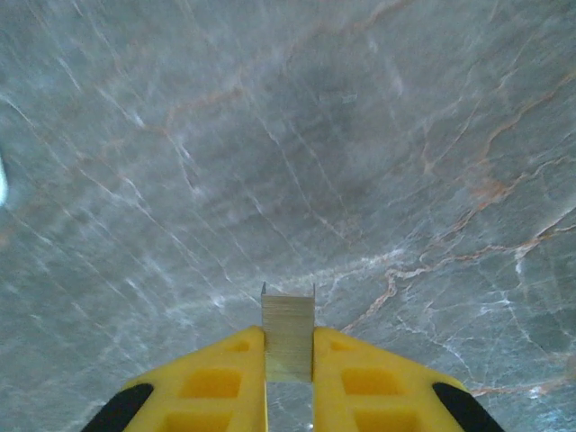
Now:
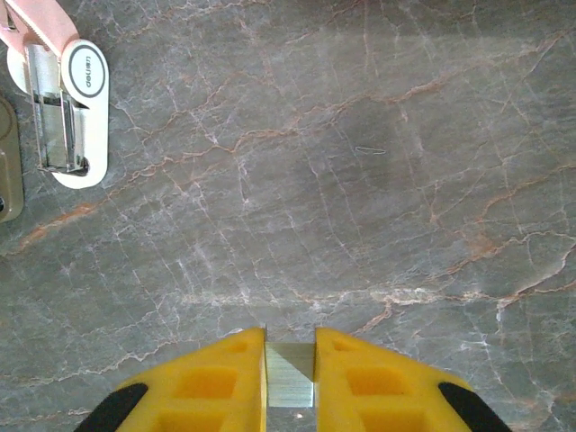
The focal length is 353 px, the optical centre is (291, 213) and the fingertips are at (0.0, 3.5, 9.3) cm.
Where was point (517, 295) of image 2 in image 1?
[537, 239]
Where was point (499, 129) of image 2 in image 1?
[492, 41]
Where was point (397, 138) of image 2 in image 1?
[368, 75]
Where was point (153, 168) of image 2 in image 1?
[67, 171]
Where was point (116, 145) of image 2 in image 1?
[11, 151]
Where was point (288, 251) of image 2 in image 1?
[260, 242]
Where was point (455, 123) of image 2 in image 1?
[437, 43]
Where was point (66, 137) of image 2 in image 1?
out of view
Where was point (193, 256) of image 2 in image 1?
[145, 270]
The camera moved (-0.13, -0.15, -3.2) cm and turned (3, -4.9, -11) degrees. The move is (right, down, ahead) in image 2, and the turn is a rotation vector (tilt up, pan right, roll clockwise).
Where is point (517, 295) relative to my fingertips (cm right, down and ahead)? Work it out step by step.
Match in image 1: (537, 239)
Lens distortion: small
With the camera's turn undone = (537, 239) rotated by (-3, 4.9, 11) degrees = (575, 313)
Parallax in x = 575 - 517 = 58 px
Pixels from centre = 575 - 291 = 284 px
Depth = (focal length * move right - pixels from centre * move ahead) / parallax = (353 * (-0.13) - 284 * (-3.2)) / 58 = (-45.89 - (-908.8)) / 58 = 862.91 / 58 = 14.9 cm
Right of the camera ~ 9.7 cm
Down from the camera ~ 3.5 cm
From the fingertips = (right, down, depth) - fingertips = (9.7, 3.5, 14.9) - (0.0, 3.5, 9.3) = (9.7, 0.0, 5.6) cm
If I closed now, would that point be between the fingertips? no
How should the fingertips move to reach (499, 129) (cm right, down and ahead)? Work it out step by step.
Match in image 1: (492, 41)
Lens distortion: small
With the camera's turn undone = (492, 41) rotated by (-3, 4.9, 11) degrees = (558, 100)
Parallax in x = 558 - 499 = 59 px
Pixels from centre = 558 - 291 = 267 px
Depth = (focal length * move right - pixels from centre * move ahead) / parallax = (353 * (-0.13) - 267 * (-3.2)) / 59 = (-45.89 - (-854.4)) / 59 = 808.51 / 59 = 13.7 cm
Right of the camera = (x - centre x) * depth / focal length = (499 - 291) * 13.7 / 353 = 8.1 cm
Down from the camera = (y - centre y) * depth / focal length = (129 - 213) * 13.7 / 353 = -3.3 cm
From the fingertips = (right, down, depth) - fingertips = (8.1, -3.3, 13.7) - (0.0, 3.5, 9.3) = (8.1, -6.8, 4.4) cm
If I closed now, would that point be between the fingertips? no
